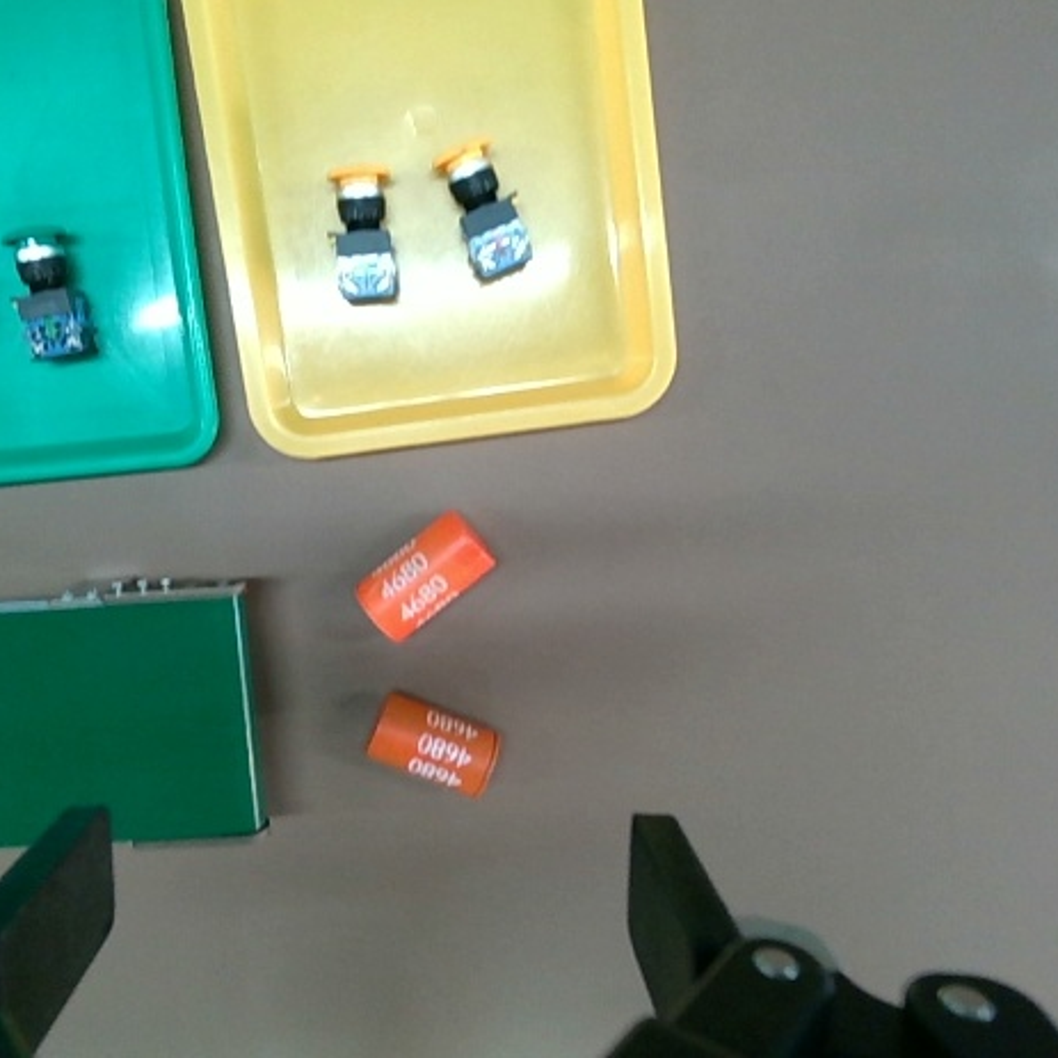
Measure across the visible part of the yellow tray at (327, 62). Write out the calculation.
Real size ≈ 26.8 cm
Edges: (217, 212), (656, 169)
Size in pixels = √((656 - 217)² + (212 - 169)²) = 441 px
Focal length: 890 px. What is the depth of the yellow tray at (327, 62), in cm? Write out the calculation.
Distance from the camera = focal length × real size / size in pixels = 890 × 26.8 / 441 = 54.1 cm
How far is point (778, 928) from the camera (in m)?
0.616
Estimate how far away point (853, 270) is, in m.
0.555
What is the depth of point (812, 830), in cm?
60.7
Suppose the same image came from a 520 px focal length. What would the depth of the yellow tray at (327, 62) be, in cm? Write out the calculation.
Distance from the camera = focal length × real size / size in pixels = 520 × 26.8 / 441 = 31.6 cm
